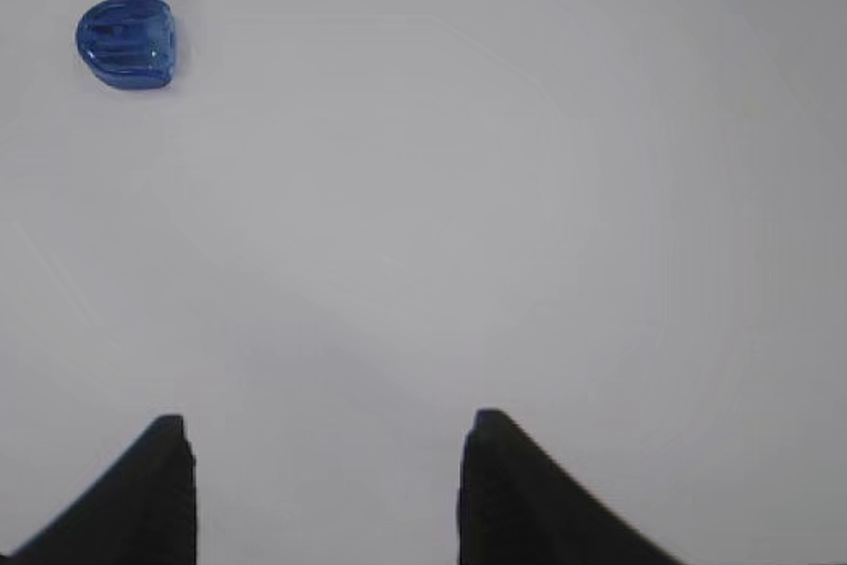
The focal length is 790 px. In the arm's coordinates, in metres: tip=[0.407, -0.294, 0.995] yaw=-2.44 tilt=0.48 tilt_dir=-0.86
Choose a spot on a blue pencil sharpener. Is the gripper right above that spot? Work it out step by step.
Blue pencil sharpener: at (130, 44)
Spot straight below the gripper: (316, 355)
Error right in the picture: about -0.079 m
Error up in the picture: about 0.132 m
Picture right, in the arm's axes = (cos(yaw), sin(yaw)) = (cos(-2.44), sin(-2.44)) = (-0.764, -0.645)
Picture up, in the arm's axes = (-sin(yaw), cos(yaw)) = (0.645, -0.764)
Move = error right * picture right + error up * picture up = -0.079 * (-0.764, -0.645) + 0.132 * (0.645, -0.764) = (0.145, -0.050) m
New position = tip + move = (0.407, -0.294) + (0.145, -0.050) = (0.552, -0.344) m
Distance to move = sqrt(0.145^2 + (-0.050)^2) = 0.153 m
Lined up (within 0.02 m)? 0.153 >= 0.02, so no
